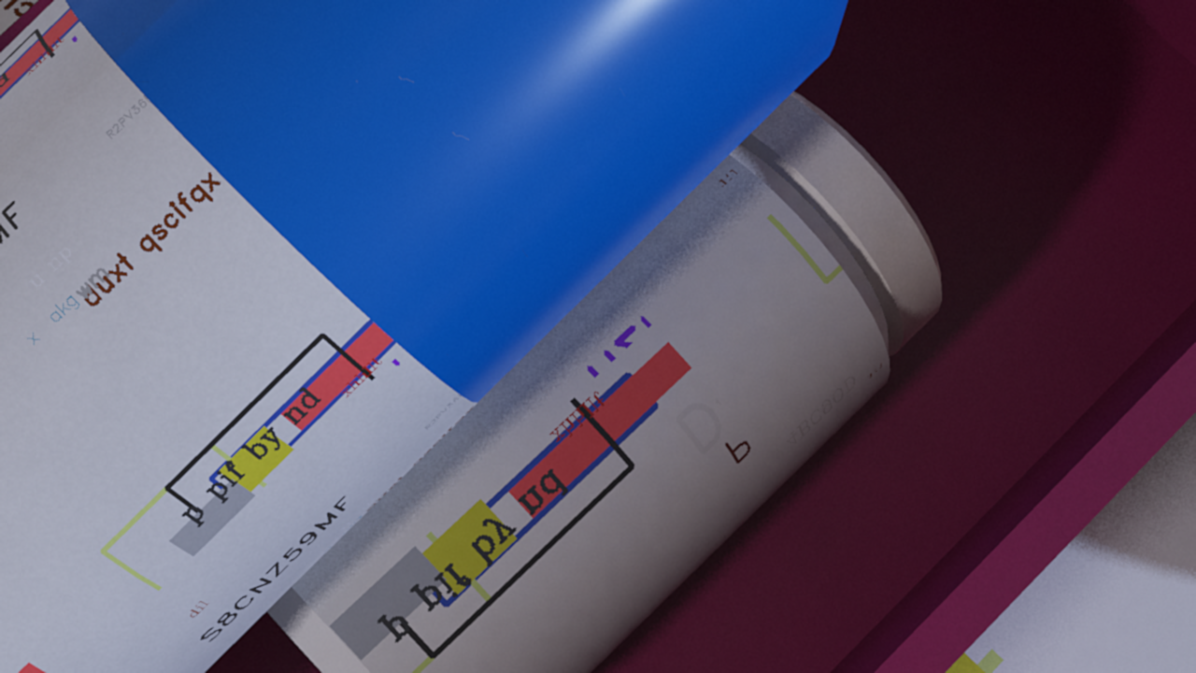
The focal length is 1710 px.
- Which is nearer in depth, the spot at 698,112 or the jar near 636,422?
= spot at 698,112
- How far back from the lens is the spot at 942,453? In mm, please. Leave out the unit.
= 370
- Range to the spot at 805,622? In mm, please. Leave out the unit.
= 360
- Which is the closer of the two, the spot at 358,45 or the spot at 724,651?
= spot at 358,45
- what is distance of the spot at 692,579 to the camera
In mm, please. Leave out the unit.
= 362
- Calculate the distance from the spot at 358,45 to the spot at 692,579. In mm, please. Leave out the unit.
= 173
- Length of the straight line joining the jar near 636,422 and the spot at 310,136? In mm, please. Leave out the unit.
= 97
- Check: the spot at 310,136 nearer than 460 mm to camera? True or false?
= true
